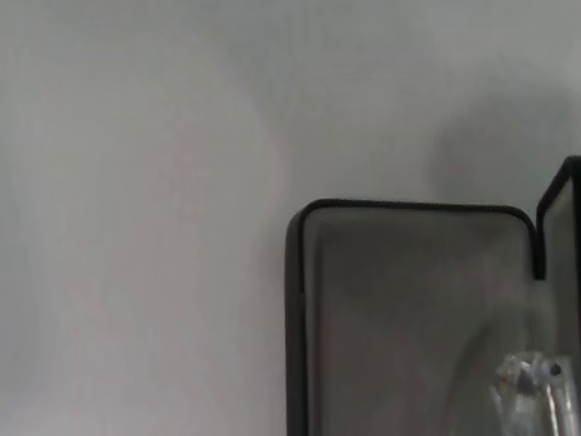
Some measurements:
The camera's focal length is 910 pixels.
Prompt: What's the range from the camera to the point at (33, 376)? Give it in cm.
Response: ~25.4 cm

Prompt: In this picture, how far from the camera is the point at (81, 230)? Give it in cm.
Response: ~26.3 cm

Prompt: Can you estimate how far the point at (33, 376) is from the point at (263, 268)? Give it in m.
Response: ~0.072 m

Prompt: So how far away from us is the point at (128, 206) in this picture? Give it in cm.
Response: ~26.5 cm

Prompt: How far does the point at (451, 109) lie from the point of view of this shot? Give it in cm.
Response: ~28.0 cm

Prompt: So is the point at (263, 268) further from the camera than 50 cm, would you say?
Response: no

